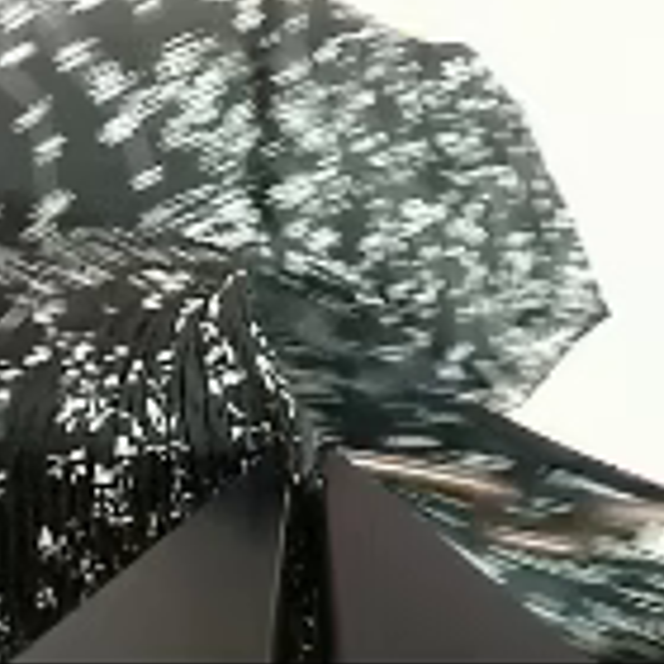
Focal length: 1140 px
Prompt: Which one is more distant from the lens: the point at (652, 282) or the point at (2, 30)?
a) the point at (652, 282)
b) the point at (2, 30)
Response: a

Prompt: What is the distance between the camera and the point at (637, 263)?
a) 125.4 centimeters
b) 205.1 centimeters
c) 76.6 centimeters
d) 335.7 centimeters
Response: c

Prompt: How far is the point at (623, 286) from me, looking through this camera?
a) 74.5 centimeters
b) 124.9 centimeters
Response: a

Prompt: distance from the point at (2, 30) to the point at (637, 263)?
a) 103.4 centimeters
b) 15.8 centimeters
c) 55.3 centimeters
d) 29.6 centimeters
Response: c

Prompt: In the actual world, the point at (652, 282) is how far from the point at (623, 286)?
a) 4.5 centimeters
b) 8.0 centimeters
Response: a

